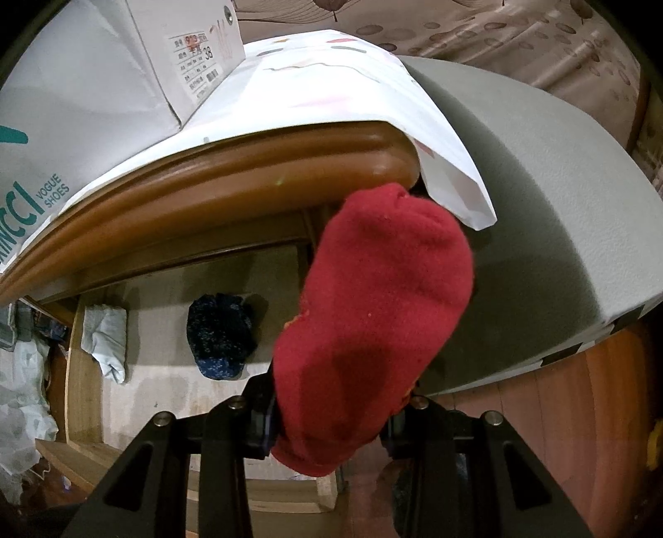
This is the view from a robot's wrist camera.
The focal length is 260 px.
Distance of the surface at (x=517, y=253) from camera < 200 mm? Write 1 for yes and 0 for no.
1
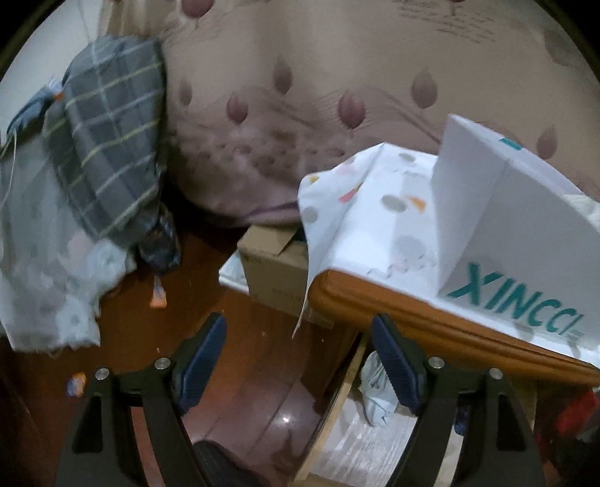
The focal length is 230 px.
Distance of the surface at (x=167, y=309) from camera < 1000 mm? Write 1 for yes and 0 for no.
1
